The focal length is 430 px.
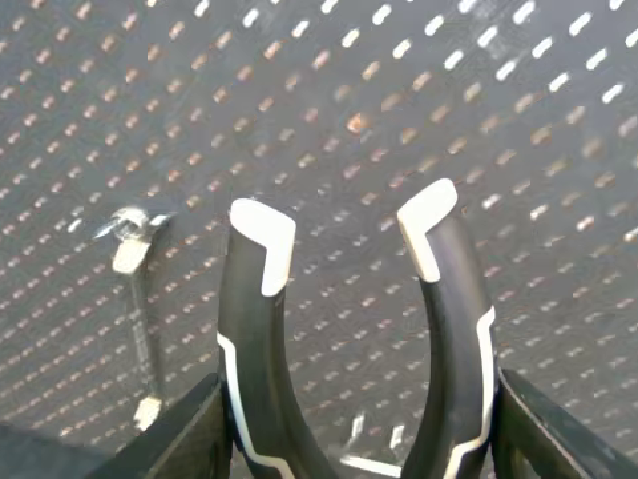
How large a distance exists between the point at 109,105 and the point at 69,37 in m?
0.039

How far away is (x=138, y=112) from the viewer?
0.252 metres

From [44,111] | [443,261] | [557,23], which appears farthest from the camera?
[44,111]

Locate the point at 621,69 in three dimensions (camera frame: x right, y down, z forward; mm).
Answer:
(147, -82, 197)

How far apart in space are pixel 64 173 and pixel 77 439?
23.7 centimetres

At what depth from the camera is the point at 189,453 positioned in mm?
78

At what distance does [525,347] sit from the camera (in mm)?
260

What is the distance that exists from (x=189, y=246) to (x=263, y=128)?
0.301 ft

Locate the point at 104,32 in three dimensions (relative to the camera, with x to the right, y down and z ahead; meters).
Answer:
(-0.114, -0.111, 0.238)

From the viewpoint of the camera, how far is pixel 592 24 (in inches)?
7.61

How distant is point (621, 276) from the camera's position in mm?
233

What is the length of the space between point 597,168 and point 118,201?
0.278 m

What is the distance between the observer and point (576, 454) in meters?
0.061

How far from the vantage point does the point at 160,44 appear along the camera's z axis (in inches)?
9.23

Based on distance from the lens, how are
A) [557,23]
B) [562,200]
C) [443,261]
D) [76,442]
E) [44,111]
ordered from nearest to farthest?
[443,261]
[557,23]
[562,200]
[44,111]
[76,442]

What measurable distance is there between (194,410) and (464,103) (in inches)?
7.69

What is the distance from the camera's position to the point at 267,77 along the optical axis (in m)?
0.230

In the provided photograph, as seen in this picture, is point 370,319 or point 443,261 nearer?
point 443,261

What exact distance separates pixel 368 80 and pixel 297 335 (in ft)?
0.546

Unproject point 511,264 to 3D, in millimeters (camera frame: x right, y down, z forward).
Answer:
(112, 14, 243)

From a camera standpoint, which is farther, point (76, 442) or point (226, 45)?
point (76, 442)

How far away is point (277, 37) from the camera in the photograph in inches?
8.72

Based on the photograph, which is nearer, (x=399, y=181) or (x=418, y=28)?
(x=418, y=28)
